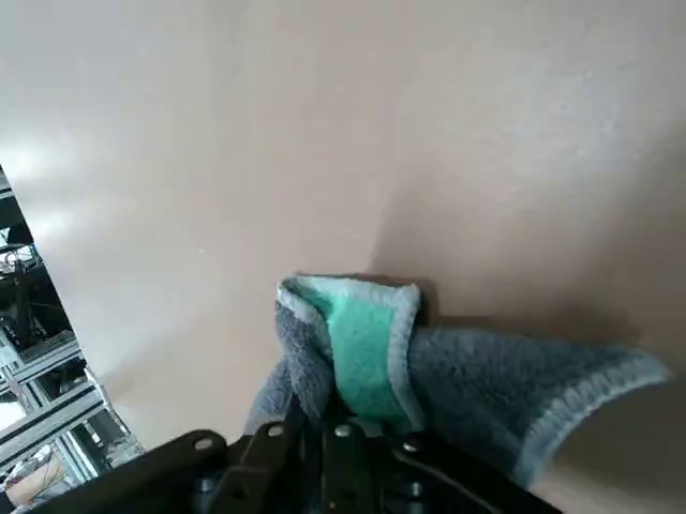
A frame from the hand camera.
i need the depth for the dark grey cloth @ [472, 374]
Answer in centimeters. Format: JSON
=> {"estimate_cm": 10.6}
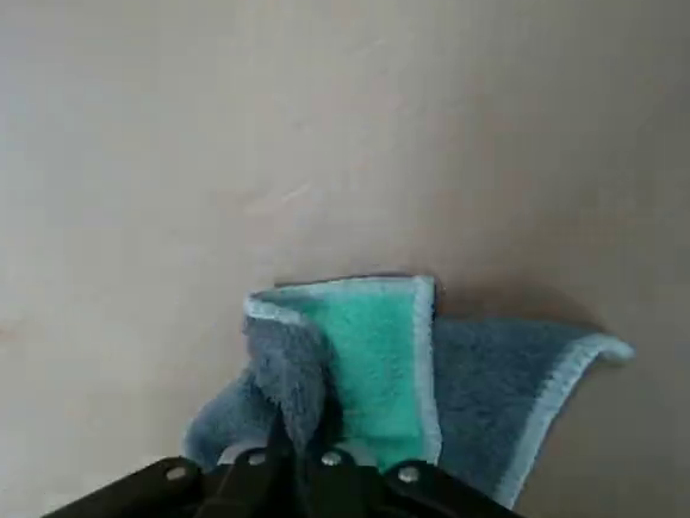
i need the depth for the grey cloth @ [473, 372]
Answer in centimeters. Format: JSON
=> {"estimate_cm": 13.0}
